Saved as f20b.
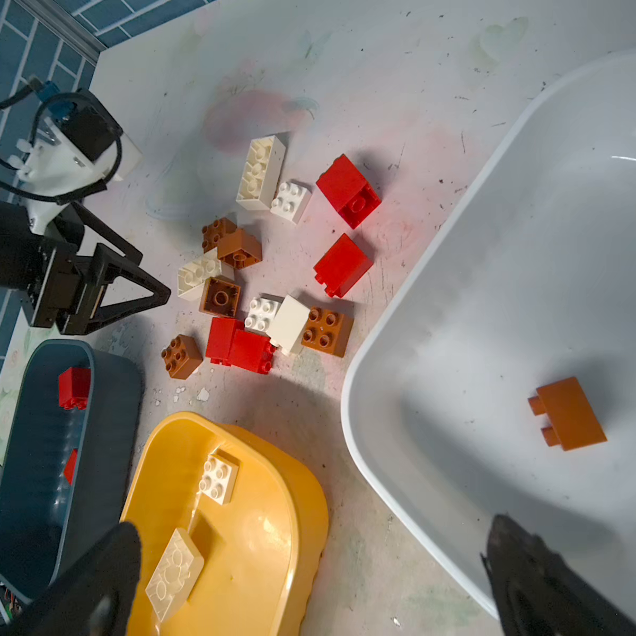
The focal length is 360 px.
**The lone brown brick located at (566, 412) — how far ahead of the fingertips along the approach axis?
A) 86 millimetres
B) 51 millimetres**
A

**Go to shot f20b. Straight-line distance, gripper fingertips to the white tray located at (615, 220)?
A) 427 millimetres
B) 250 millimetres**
B

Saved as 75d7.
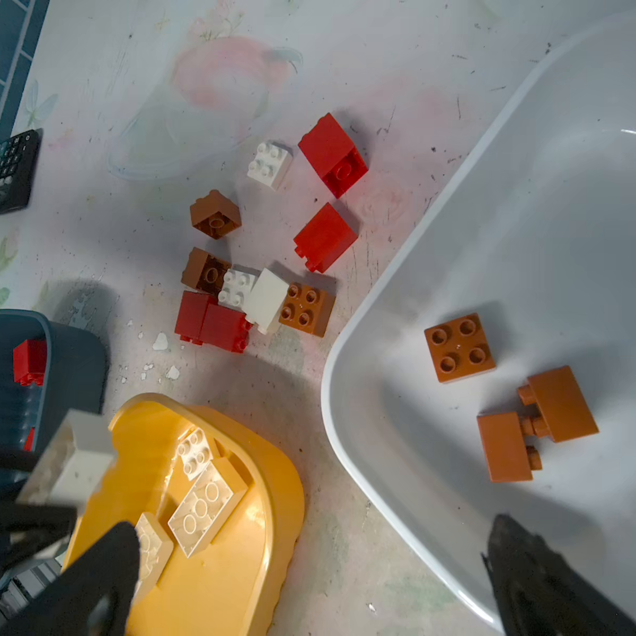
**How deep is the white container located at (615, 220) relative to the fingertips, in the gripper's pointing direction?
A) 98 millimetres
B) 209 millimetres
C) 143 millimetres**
C

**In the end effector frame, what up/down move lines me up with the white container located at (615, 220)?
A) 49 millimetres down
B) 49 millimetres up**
B

